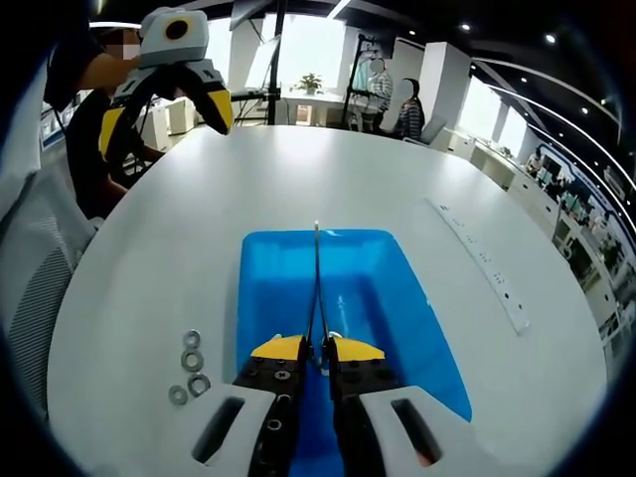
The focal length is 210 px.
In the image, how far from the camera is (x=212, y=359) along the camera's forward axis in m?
0.124

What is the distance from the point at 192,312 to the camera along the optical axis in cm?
14.8

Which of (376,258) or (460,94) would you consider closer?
(376,258)

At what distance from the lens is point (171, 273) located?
17.0 centimetres

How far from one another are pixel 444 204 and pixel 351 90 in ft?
5.390

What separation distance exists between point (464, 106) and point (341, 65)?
2.821 meters

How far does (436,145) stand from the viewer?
3.260 m

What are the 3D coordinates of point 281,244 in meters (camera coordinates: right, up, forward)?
(-0.029, -0.001, 0.158)

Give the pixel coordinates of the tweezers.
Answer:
[316, 269]

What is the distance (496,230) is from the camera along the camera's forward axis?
32.9cm

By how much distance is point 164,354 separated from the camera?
0.115m

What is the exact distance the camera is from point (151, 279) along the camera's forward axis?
16.0 cm

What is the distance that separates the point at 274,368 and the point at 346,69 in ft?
14.740

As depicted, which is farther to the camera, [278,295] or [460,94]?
[460,94]

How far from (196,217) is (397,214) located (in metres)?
0.284

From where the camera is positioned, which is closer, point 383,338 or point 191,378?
point 191,378

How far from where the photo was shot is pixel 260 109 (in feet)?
10.537

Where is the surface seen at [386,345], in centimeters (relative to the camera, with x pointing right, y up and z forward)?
(5.4, -8.2, 14.9)
